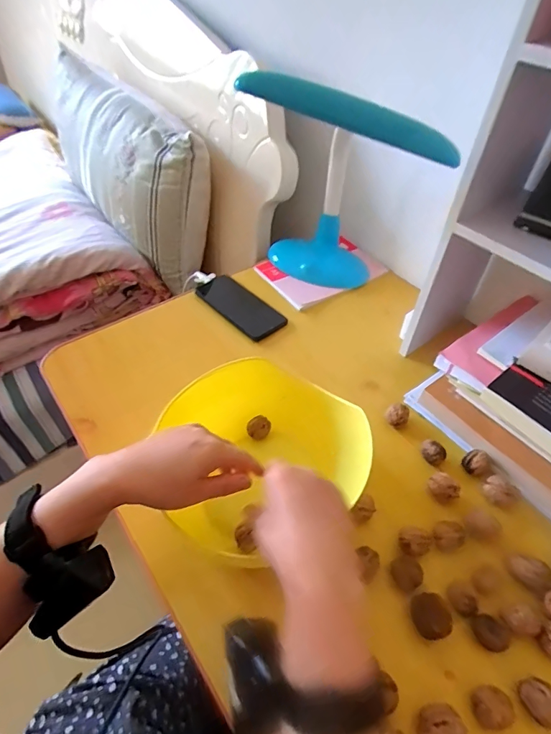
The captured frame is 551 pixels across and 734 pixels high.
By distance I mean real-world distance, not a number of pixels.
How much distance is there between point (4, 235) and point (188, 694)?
0.868 meters

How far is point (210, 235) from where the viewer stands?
0.888 meters

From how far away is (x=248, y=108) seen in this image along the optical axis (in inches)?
31.02

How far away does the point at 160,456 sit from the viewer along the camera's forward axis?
340 millimetres

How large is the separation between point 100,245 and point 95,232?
0.059 meters

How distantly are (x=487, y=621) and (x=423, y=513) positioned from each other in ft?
0.427

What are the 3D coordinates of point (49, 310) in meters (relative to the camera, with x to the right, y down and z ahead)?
(-0.458, -0.115, 0.855)

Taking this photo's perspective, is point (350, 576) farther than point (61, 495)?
No

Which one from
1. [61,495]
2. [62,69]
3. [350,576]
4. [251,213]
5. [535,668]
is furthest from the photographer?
[62,69]

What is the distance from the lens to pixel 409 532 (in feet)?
1.439

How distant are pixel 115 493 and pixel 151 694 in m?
0.328

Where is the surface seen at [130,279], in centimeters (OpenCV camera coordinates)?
(-31.0, -18.7, 90.0)

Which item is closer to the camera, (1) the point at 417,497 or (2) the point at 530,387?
(2) the point at 530,387

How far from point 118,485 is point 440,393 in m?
0.416

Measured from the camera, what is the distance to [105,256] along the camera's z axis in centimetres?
83.6

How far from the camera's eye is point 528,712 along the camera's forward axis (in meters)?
0.352

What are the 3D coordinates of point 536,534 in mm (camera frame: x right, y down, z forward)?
(288, 185, 465)

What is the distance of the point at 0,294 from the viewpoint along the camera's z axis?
0.781 meters

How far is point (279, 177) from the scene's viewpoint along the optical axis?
2.401 feet

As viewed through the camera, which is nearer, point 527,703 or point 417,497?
point 527,703

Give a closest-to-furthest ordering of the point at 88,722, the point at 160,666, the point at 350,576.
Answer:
the point at 350,576 < the point at 88,722 < the point at 160,666

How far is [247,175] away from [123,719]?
0.832 m

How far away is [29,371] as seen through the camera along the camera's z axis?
891 millimetres
